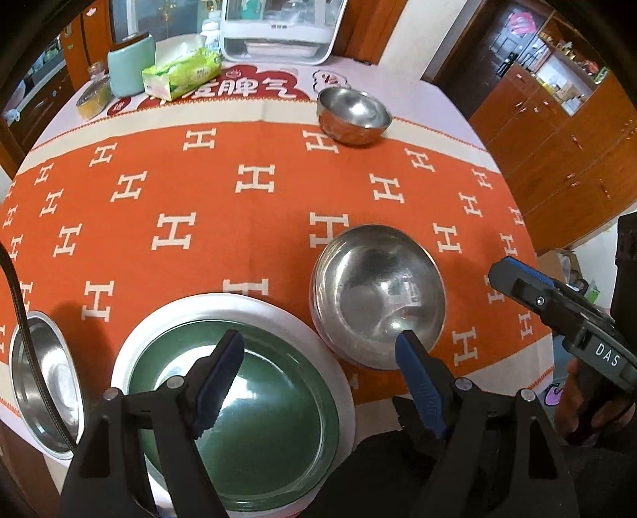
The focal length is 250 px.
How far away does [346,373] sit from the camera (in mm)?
219

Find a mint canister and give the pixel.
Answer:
(129,66)

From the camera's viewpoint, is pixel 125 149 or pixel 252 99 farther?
pixel 252 99

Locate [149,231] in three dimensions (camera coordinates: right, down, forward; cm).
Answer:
(-18.3, -4.2, 22.1)

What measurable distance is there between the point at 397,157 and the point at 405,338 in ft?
1.081

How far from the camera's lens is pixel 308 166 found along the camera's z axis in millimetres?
296

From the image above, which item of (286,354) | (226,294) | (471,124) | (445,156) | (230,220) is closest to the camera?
(286,354)

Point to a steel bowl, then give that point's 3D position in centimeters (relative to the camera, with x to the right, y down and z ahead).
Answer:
(378, 299), at (5.6, 2.6, 21.6)

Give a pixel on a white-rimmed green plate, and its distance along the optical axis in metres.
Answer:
(238, 403), 0.177 metres

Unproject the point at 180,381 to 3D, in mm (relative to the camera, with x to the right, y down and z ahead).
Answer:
(-49, 41, 73)

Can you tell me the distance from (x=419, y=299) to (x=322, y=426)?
0.445 feet

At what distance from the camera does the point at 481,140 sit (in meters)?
1.509

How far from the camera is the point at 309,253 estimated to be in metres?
0.254

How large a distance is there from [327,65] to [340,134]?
342 millimetres

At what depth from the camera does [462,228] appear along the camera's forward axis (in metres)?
0.324

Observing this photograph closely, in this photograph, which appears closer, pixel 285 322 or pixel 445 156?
pixel 285 322

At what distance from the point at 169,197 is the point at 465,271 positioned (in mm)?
392

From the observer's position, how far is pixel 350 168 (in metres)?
0.311

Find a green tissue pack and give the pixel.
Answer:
(181, 73)

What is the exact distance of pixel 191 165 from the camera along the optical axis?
0.261m

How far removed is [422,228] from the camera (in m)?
0.302

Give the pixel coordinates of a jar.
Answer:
(93, 97)

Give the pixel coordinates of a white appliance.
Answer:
[278,28]
